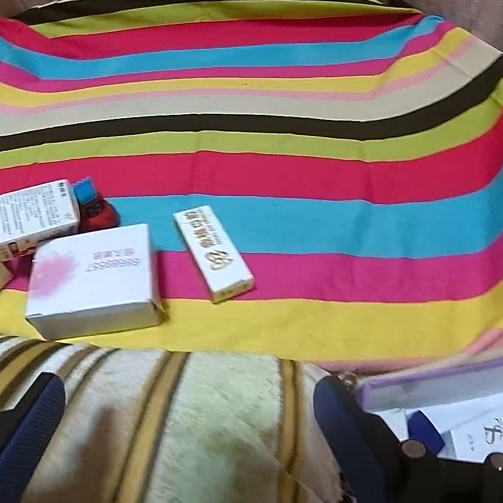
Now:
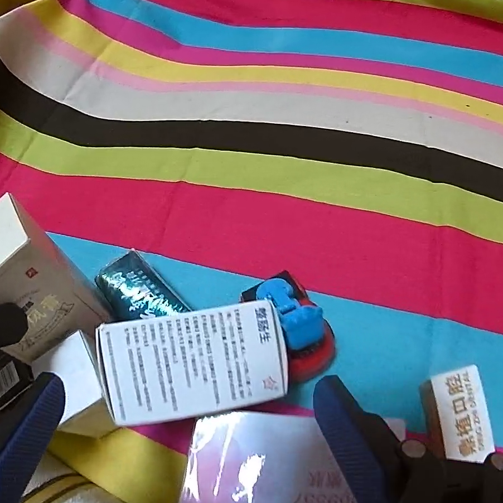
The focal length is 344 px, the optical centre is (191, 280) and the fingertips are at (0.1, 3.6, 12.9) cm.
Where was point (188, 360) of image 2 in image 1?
[27, 209]
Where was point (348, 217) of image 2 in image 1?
[135, 160]
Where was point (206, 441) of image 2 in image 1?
[42, 255]
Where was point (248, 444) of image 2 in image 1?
[63, 251]
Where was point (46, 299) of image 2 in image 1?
out of view
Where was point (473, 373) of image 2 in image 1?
[206, 209]
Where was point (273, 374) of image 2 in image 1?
[70, 212]
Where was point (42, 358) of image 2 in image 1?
out of view
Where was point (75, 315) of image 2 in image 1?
out of view
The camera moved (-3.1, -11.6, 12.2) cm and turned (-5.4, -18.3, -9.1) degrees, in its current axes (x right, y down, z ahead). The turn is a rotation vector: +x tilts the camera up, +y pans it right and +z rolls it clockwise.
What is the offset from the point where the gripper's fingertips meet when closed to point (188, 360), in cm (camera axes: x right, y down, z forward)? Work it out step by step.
Match in image 1: (27, 209)
Lens distortion: too large to triangulate
Depth ≈ 12.1 cm
Right of the camera = (x - centre x) * depth / focal length = (188 - 191) * 12.1 / 344 = -0.1 cm
Down from the camera = (y - centre y) * depth / focal length = (360 - 280) * 12.1 / 344 = 2.8 cm
Offset = (right, down, depth) - fingertips = (-0.1, 2.8, 12.1) - (0.1, 3.6, 12.9) = (-0.2, -0.8, -0.8) cm
If I closed now, would that point be between the fingertips? yes
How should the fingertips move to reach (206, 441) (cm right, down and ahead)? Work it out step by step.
Match in image 1: (42, 255)
Lens distortion: too large to triangulate
Depth ≈ 12.7 cm
Right of the camera ≈ 0.6 cm
Down from the camera ≈ 6.5 cm
Offset = (right, down, depth) - fingertips = (0.6, 6.5, 12.7) - (0.1, 3.6, 12.9) = (0.5, 2.9, -0.2) cm
If I closed now, would that point be between the fingertips? no
